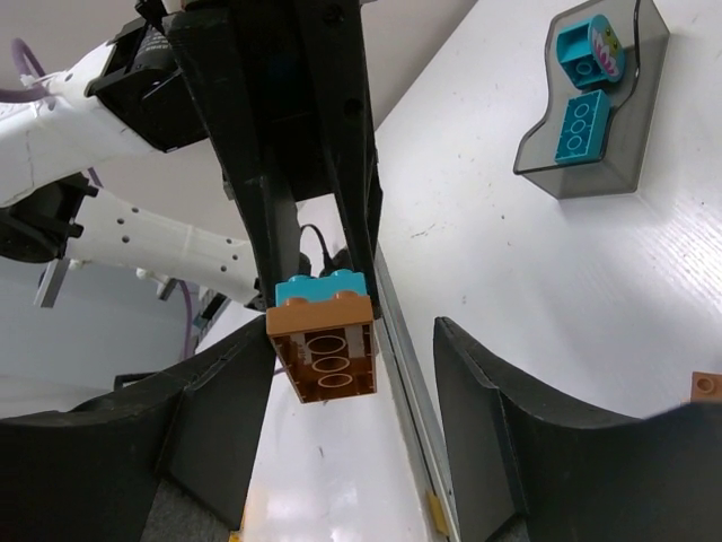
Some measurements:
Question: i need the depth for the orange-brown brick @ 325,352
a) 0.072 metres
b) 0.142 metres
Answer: b

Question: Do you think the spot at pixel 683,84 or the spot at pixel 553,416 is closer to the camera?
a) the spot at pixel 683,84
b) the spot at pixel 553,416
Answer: b

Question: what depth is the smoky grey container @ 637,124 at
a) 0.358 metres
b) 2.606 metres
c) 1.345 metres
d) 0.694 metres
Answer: a

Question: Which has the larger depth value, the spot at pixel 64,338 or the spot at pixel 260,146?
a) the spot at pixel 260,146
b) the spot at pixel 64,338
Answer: b

